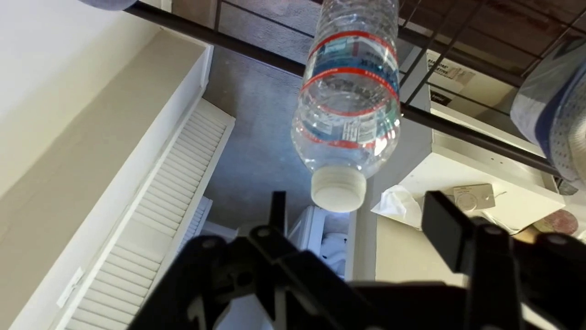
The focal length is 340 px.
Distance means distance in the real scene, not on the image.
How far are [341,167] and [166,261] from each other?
1.366 metres

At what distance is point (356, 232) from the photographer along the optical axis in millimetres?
1477

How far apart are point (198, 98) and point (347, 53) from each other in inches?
68.20

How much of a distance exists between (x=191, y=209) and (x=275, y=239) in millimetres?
1508

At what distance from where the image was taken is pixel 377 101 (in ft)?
0.586

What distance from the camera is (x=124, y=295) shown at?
1.220m

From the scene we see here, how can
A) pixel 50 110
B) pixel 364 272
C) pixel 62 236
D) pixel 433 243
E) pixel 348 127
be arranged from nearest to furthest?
pixel 433 243
pixel 348 127
pixel 62 236
pixel 50 110
pixel 364 272

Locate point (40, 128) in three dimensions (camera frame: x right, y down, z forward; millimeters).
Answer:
(-721, -110, 952)

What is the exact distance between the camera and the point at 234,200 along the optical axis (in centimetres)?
281.4

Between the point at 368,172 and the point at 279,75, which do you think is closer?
the point at 368,172

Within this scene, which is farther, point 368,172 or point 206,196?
point 206,196

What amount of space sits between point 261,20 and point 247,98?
0.487 m

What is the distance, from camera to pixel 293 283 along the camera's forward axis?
89 millimetres

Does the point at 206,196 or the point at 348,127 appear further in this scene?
the point at 206,196

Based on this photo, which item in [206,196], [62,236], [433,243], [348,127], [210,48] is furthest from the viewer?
[206,196]

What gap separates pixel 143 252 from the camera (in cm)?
132.8

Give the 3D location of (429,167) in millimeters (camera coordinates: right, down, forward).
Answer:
(415, -1, 1044)

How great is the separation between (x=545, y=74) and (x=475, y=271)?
0.898 ft

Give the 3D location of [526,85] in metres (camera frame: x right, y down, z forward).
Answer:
(0.208, -0.074, 0.304)

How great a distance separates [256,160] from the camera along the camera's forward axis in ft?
7.654

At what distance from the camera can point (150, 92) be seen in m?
1.278

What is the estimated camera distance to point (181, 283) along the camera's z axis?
9.4 centimetres

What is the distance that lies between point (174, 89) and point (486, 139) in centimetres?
121.5
